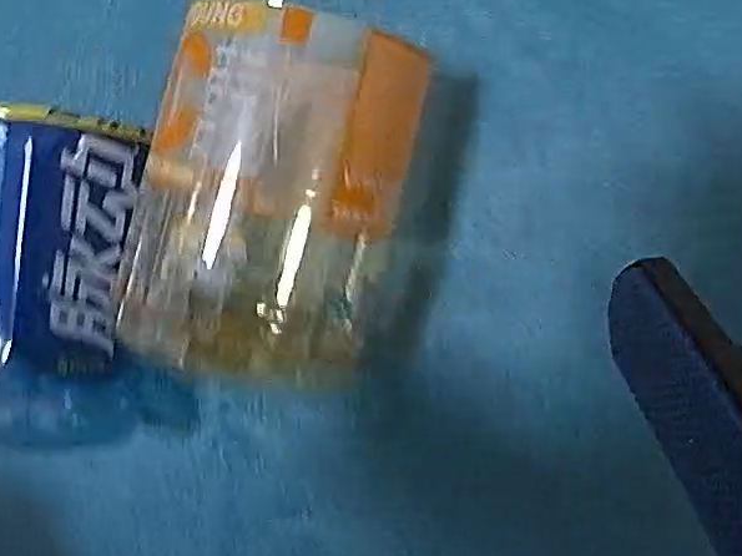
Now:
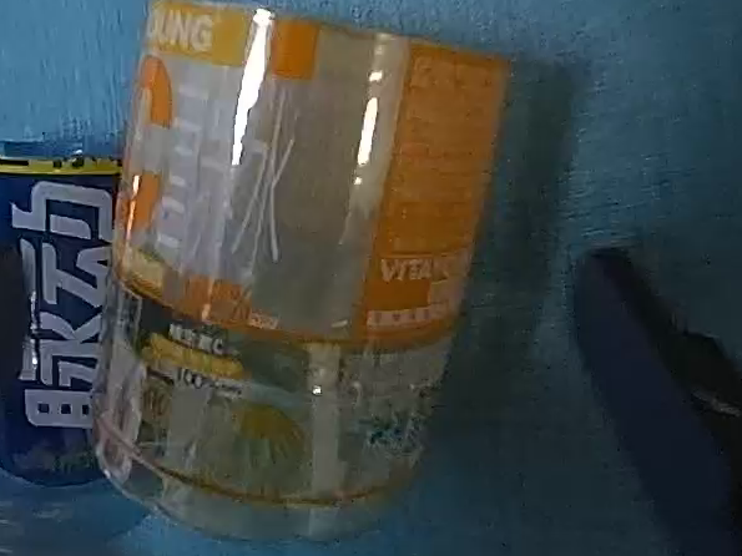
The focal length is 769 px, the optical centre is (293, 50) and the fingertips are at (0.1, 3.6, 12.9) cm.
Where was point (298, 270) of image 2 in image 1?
[291, 175]
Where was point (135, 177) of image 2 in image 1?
[172, 117]
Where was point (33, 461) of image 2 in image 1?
[48, 366]
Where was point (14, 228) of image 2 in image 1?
[62, 167]
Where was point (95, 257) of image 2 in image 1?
[117, 201]
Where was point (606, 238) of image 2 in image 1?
[502, 201]
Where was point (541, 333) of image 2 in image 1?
[451, 277]
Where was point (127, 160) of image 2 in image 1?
[163, 112]
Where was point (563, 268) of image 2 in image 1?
[468, 227]
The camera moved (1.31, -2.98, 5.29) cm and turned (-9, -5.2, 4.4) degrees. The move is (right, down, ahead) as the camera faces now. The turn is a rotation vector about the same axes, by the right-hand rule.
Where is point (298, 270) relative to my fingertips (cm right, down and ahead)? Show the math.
Match in image 1: (291, 175)
Lens distortion: small
Corrected for the turn = (291, 175) rotated by (9, 5.2, -4.4) degrees = (366, 51)
Shift in y = 51 - 270 = -219 px
Pixels from centre = 51 - 50 = 1 px
Depth = (focal length · move down - pixels from centre · move ahead) / shift = (769 · (-2.98) - 1 · 5.29) / (-219) = (-2291.62 - 5.29) / (-219) = -2296.91 / (-219) = 10.5 cm
Right of the camera = (x - centre x) · depth / focal length = (298 - 293) · 10.5 / 769 = 0.1 cm
Down from the camera = (y - centre y) · depth / focal length = (270 - 50) · 10.5 / 769 = 3.0 cm
Offset = (right, down, depth) - fingertips = (0.1, 3.0, 10.5) - (0.1, 3.6, 12.9) = (0.0, -0.6, -2.4) cm
Would closing now pinch that exact spot? maybe
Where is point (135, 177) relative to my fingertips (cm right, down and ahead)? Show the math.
Match in image 1: (172, 117)
Lens distortion: small
Corrected for the turn = (172, 117) rotated by (9, 5.2, -4.4) degrees = (244, 2)
Shift in y = 2 - 177 = -175 px
Pixels from centre = 2 - 50 = -48 px
Depth = (focal length · move down - pixels from centre · move ahead) / shift = (769 · (-2.98) - (-48) · 5.29) / (-175) = (-2291.62 - (-253.92)) / (-175) = -2037.7 / (-175) = 11.6 cm
Right of the camera = (x - centre x) · depth / focal length = (135 - 293) · 11.6 / 769 = -2.4 cm
Down from the camera = (y - centre y) · depth / focal length = (177 - 50) · 11.6 / 769 = 1.9 cm
Offset = (right, down, depth) - fingertips = (-2.4, 1.9, 11.6) - (0.1, 3.6, 12.9) = (-2.5, -1.7, -1.3) cm
Would closing now pinch that exact spot? no
